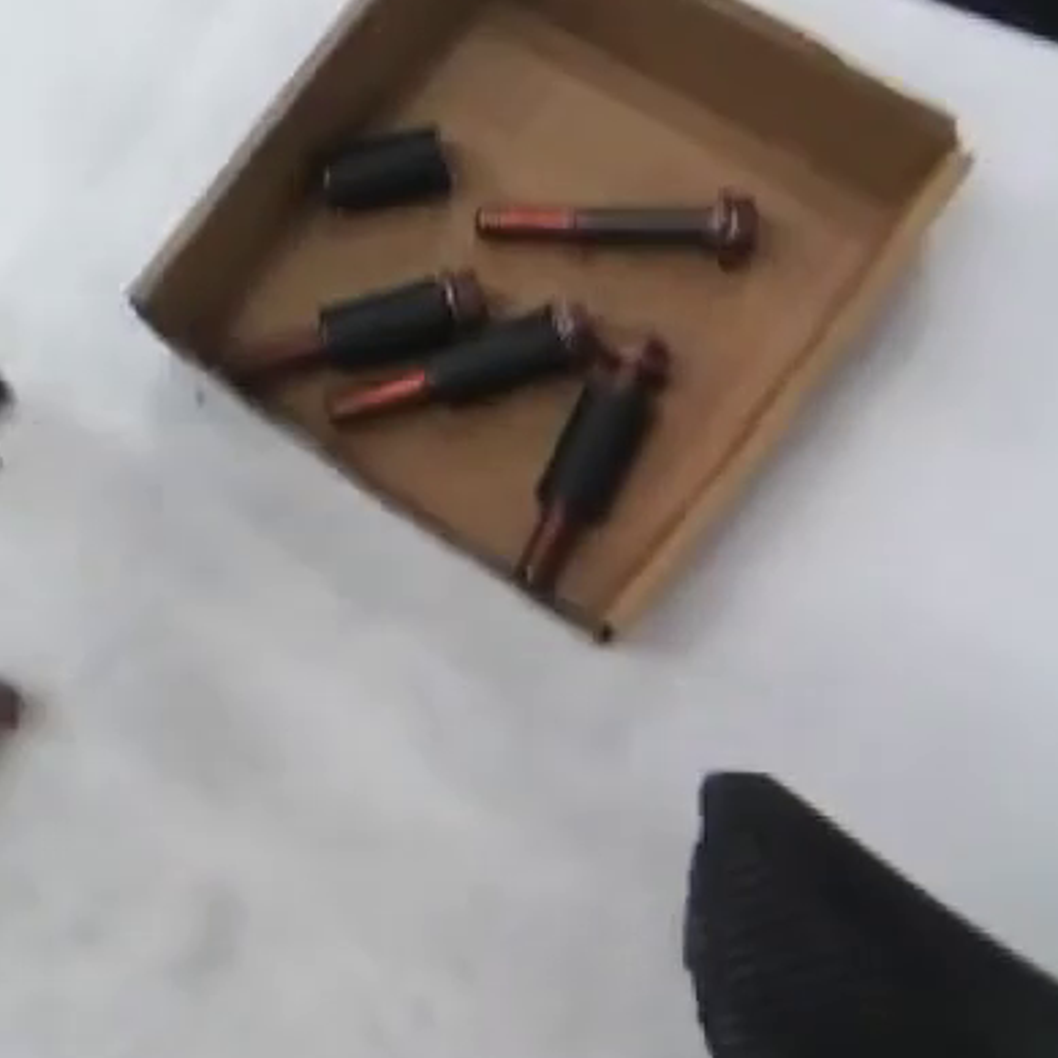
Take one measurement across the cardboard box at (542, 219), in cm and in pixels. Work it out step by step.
Real size ≈ 15.3 cm
Edge pixels: (310, 60), (804, 399)
Size in the image = √((804 - 310)² + (399 - 60)²) = 599 px
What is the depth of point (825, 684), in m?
0.34
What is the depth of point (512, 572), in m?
0.35
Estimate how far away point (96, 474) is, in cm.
37.7
